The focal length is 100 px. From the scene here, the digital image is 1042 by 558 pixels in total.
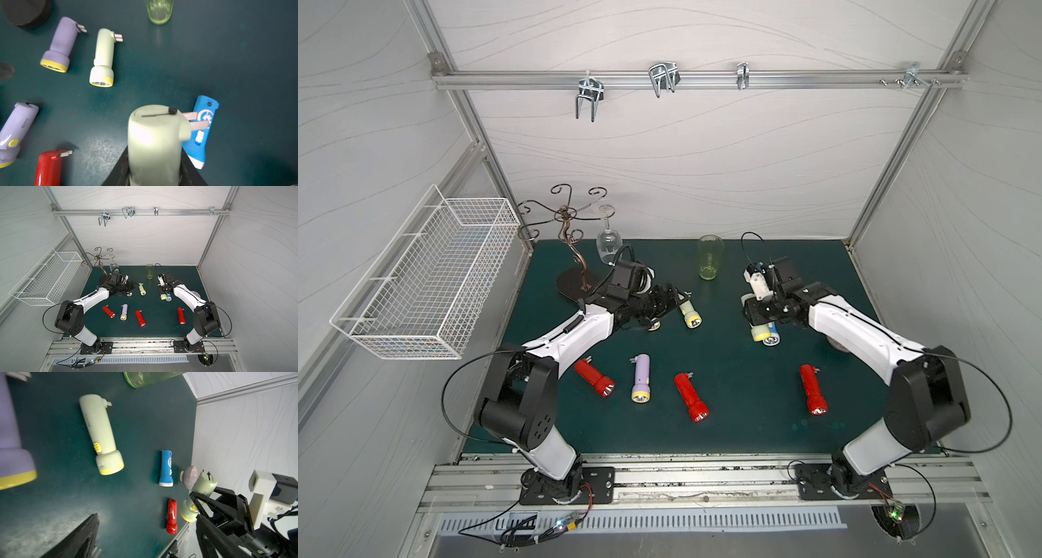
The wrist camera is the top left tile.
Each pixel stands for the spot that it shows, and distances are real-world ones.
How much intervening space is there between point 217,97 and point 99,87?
0.917 feet

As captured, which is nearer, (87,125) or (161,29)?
(87,125)

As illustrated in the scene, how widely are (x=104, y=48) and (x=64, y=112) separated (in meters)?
0.176

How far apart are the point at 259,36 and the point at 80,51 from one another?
0.453m

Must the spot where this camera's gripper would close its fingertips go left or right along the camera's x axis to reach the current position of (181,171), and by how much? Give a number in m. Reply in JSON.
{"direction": "right", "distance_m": 0.023}

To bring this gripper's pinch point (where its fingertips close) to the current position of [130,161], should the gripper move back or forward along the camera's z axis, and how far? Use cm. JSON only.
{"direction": "back", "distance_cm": 2.5}

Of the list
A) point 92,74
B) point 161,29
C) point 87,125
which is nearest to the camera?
point 92,74

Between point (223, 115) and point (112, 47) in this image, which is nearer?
point (223, 115)

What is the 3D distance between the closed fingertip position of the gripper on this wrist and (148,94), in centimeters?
15.6

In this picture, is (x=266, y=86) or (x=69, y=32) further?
(x=69, y=32)

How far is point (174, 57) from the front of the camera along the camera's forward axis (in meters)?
0.257

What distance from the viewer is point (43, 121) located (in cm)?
25.7

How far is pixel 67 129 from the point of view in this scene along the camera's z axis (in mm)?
248

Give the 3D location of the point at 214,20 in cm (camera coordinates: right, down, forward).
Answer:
(16.2, -16.8, 26.6)

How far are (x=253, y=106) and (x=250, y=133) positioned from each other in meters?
0.053

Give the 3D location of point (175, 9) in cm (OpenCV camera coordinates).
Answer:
(6.6, -20.7, 28.1)

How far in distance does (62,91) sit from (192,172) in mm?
325

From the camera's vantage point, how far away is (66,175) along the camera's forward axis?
231 millimetres

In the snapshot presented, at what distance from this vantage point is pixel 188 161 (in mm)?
77

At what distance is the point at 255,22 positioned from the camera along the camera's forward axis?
0.257 m

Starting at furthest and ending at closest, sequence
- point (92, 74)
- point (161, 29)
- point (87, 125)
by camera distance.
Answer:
point (161, 29) → point (87, 125) → point (92, 74)

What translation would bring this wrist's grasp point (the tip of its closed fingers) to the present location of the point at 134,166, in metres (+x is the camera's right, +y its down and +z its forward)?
(-0.011, -0.006, -0.029)

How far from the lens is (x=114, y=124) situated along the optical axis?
0.240m

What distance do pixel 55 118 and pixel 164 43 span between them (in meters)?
0.322

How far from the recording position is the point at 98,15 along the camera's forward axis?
0.975 feet

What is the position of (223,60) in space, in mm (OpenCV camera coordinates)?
(171, -68, 246)

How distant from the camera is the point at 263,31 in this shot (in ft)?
0.823
